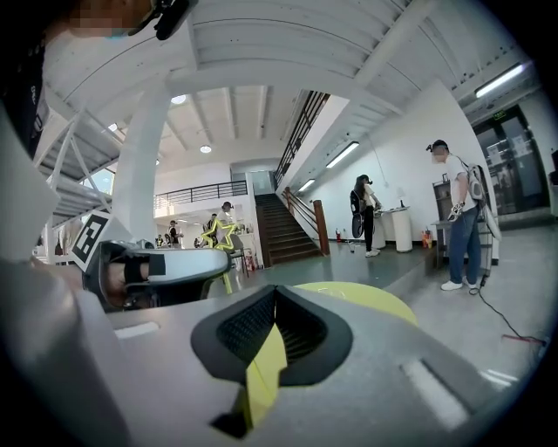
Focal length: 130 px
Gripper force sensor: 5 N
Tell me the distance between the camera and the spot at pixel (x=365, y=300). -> 0.39 metres.
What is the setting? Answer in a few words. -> A large indoor workspace
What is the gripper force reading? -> 5 N
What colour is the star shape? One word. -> Yellow
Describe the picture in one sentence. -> A wide-angle view past a black gripper shows a bright, high-ceilinged indoor space with a dark staircase, a yellow star shape and several people standing around.
